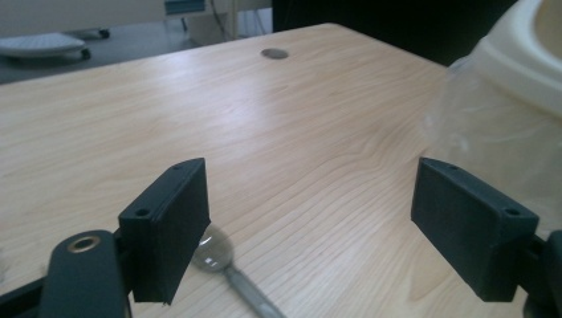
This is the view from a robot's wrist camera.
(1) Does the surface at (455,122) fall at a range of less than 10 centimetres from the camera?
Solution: No.
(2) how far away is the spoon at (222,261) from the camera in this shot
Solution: 21.1 centimetres.
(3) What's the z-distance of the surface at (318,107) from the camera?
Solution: 38.4 centimetres.
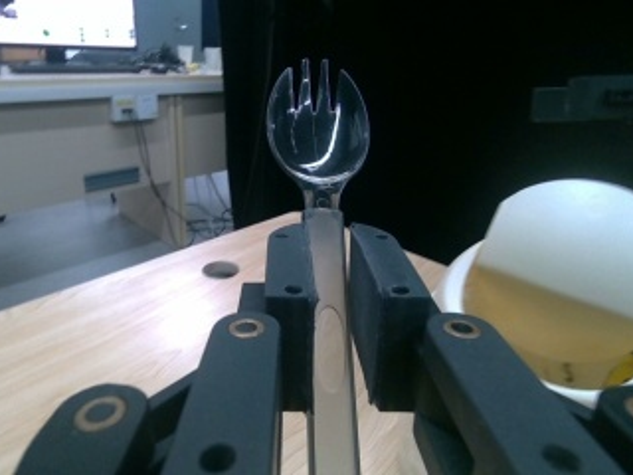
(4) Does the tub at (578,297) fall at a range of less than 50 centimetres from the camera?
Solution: Yes.
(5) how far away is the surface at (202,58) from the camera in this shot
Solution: 198.5 centimetres.
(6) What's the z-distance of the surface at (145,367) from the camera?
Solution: 39.6 centimetres.
